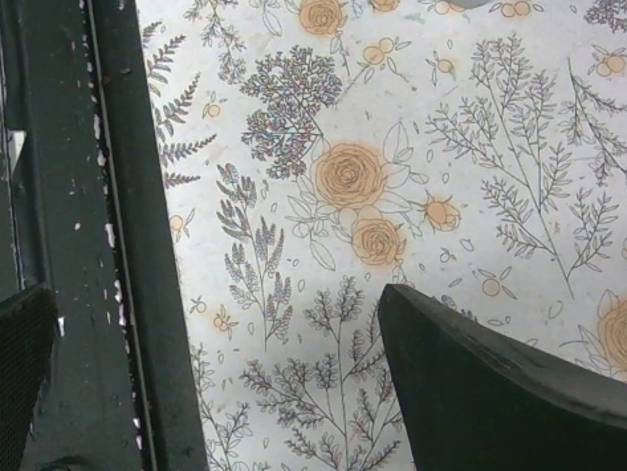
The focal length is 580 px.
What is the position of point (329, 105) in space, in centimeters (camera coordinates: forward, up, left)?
(34.7, 7.8, -0.8)

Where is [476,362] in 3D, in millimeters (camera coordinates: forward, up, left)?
(101, -21, -27)

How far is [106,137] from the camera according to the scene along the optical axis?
0.343 meters

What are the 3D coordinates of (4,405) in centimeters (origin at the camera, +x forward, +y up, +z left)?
(10.8, -3.5, 6.3)

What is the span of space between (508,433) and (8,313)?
0.313 ft

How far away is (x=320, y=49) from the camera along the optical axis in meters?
0.355

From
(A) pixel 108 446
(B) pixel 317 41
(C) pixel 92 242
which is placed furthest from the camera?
(B) pixel 317 41

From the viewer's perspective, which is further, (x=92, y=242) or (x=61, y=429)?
(x=92, y=242)

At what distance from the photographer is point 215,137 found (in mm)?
343

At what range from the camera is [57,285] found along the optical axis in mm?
321

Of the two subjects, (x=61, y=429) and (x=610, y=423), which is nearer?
(x=610, y=423)

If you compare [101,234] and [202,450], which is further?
[101,234]

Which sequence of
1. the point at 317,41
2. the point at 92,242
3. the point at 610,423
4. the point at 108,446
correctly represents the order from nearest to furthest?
the point at 610,423 → the point at 108,446 → the point at 92,242 → the point at 317,41

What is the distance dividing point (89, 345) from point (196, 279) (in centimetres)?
7.3

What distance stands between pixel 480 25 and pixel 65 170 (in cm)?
26.6

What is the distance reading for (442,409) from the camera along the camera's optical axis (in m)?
0.117

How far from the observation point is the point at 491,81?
35.2cm

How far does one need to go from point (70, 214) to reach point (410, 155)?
20.4 centimetres

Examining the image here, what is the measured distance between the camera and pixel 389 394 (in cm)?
31.4

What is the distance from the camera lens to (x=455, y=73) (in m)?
0.352

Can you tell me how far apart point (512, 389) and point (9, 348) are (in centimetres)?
9.4

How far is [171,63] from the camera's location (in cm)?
35.3

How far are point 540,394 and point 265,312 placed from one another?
0.244 meters
